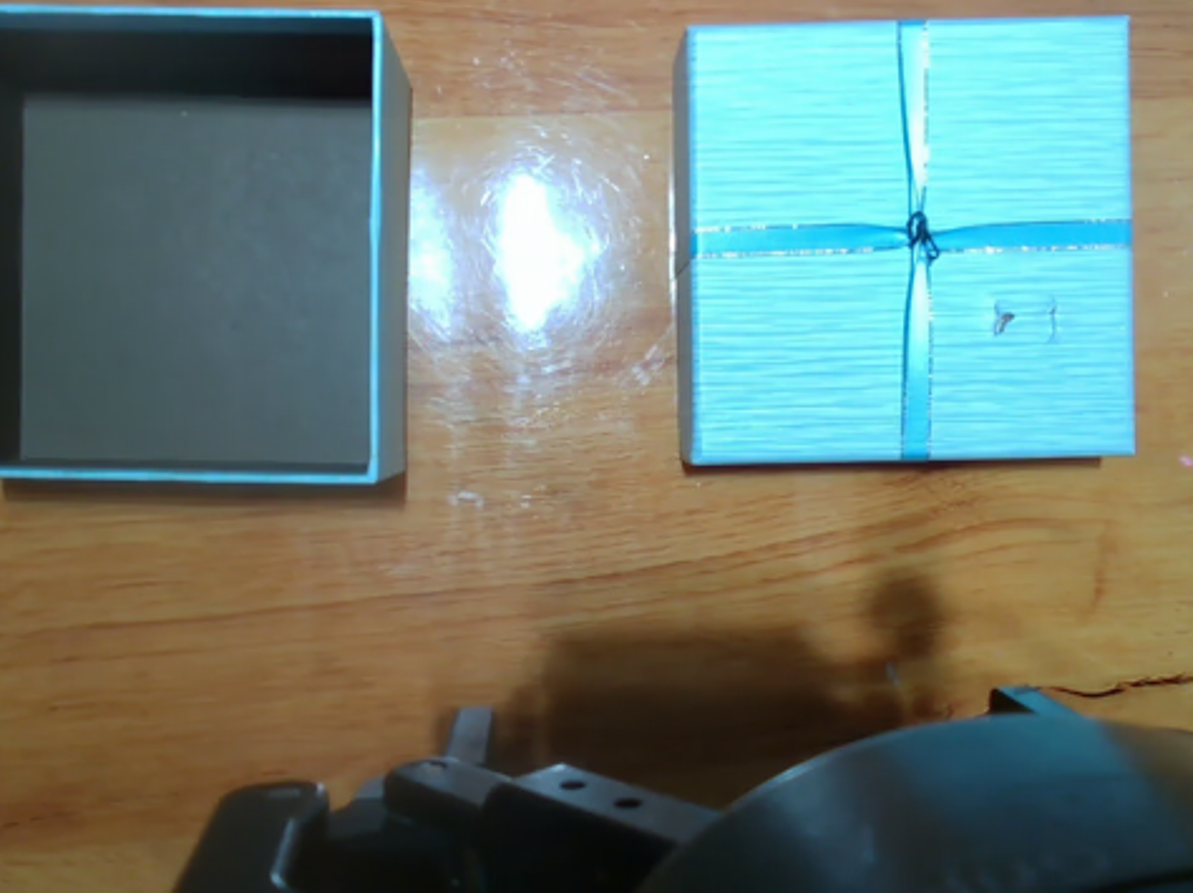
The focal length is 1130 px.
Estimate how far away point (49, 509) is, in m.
0.429
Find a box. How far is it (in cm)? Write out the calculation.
Position in the image: (904, 154)
Edges: (677, 245), (1128, 237)
Span in the image = √((1128 - 677)² + (245 - 237)²) = 451 px
True span ≈ 15.3 cm
Depth = focal length · true span / span in the image = 1130 · 15.3 / 451 = 38.3 cm
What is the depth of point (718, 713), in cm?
42.8
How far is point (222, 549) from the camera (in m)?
0.429
